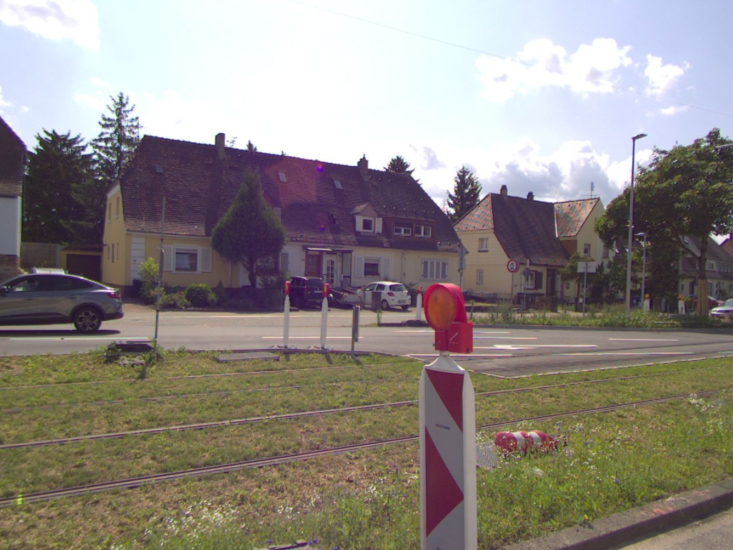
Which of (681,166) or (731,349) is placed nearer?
(731,349)

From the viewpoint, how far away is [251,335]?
1385 centimetres

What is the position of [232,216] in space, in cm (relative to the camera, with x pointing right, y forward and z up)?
(-701, 2782, 293)

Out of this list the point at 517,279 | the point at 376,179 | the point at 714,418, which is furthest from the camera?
the point at 517,279

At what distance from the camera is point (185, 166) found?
105ft

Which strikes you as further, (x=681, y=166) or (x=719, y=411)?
(x=681, y=166)

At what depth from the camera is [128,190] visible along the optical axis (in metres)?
28.9

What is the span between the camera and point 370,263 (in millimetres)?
36277

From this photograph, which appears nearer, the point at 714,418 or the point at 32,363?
the point at 714,418

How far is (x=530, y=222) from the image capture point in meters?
49.2

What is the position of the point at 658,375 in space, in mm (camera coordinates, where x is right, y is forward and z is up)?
(5651, 10935, -1894)

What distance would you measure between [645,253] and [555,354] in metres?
38.3

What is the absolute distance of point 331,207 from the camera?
36271 millimetres

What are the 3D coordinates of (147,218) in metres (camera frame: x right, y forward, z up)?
(-11.81, 28.29, 2.92)

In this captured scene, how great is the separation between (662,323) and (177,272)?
24383mm

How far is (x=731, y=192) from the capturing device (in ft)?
92.0

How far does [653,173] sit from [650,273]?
16.8m

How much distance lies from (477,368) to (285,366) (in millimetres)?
3783

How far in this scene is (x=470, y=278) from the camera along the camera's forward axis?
153 feet

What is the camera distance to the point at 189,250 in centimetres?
2982

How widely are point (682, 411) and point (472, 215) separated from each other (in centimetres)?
4059

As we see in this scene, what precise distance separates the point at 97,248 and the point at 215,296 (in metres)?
16.8

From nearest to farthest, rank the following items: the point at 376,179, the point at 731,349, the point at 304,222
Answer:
the point at 731,349 → the point at 304,222 → the point at 376,179
